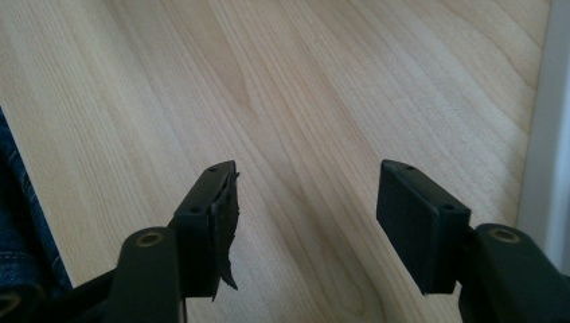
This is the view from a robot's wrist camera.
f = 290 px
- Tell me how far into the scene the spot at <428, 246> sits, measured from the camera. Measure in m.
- 0.072 m
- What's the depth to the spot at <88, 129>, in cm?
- 15.6 cm
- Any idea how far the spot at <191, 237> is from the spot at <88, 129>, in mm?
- 125 mm
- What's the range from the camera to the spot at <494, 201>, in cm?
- 11.9 cm
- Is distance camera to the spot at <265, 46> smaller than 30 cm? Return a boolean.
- True
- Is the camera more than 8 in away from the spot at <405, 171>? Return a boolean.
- False
